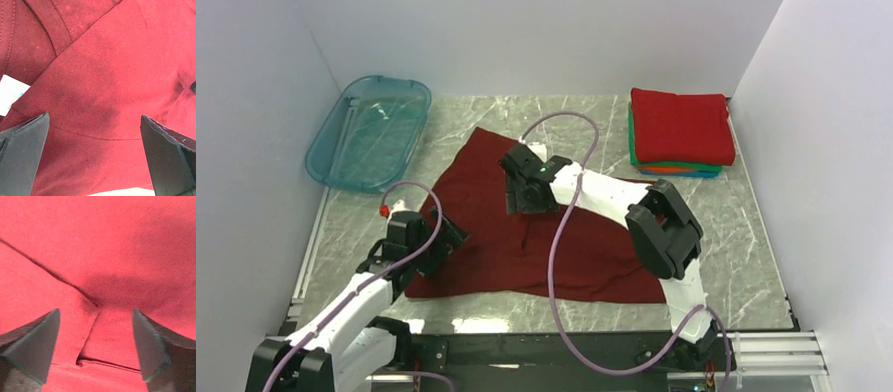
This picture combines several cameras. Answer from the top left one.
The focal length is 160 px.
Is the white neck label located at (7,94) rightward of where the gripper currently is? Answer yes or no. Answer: no
